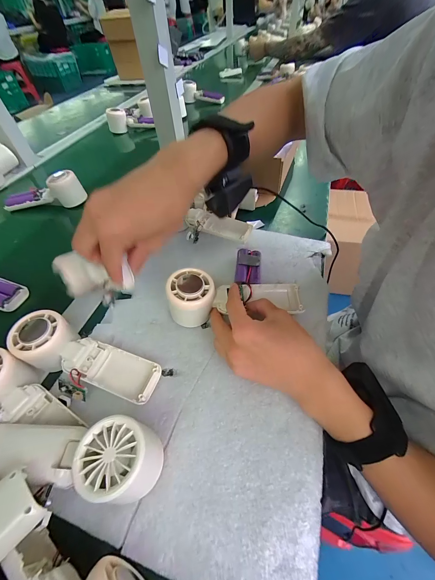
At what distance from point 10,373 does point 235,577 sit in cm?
26.6

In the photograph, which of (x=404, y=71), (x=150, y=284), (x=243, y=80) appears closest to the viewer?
(x=404, y=71)

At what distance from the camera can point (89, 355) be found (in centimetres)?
28.0

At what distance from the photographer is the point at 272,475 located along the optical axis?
21.4 cm

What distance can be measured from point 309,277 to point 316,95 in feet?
0.69

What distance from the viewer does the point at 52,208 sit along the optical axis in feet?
1.74

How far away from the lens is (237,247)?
0.39 metres

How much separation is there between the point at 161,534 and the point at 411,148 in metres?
0.38

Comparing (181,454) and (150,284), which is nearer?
(181,454)

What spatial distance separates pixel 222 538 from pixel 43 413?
0.20 m

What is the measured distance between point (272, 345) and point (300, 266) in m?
0.18

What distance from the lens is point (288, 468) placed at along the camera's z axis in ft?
0.71

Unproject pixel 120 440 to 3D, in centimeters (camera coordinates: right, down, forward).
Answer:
(-7.5, 11.6, 19.0)

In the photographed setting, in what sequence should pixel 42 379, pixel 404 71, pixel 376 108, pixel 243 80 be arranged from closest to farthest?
pixel 404 71
pixel 376 108
pixel 42 379
pixel 243 80

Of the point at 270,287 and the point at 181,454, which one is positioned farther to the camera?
the point at 270,287

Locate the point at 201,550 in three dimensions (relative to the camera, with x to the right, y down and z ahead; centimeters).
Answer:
(-1.2, 19.7, 18.7)

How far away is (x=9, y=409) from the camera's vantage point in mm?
238

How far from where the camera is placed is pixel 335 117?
0.844ft

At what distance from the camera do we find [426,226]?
0.22 meters

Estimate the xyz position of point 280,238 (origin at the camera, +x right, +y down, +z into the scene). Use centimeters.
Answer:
(10.3, -8.5, 40.6)

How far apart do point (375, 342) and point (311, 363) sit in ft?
0.37

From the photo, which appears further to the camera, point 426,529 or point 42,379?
point 42,379

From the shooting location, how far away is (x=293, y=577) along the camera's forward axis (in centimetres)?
18.0
